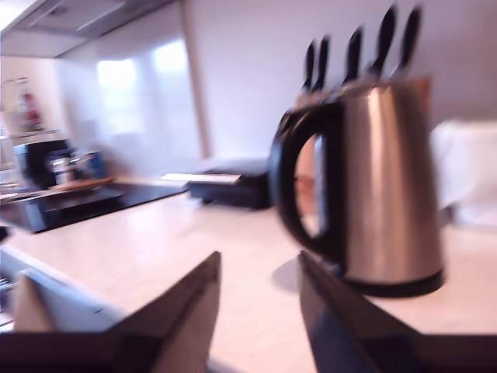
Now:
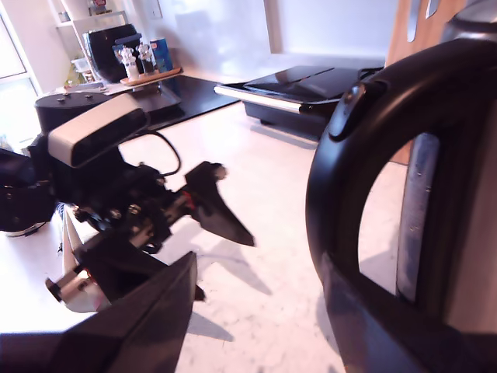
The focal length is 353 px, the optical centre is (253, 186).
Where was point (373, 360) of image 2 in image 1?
on the gripper
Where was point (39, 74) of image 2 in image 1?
out of view
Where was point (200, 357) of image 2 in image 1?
hidden
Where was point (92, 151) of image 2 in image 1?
moved
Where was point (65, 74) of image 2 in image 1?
out of view
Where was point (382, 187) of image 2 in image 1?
hidden
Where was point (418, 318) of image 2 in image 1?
on the gripper
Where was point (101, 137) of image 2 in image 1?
moved
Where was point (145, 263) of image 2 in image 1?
moved
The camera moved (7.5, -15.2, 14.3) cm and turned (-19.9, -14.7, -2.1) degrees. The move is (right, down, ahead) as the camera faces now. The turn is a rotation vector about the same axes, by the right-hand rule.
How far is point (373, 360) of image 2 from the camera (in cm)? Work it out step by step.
In image 1: it moves with the camera, so can't triangulate
Estimated depth ≈ 8.8 cm
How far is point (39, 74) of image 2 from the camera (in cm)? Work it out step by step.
In image 1: out of view, so can't triangulate
Estimated depth ≈ 156.1 cm
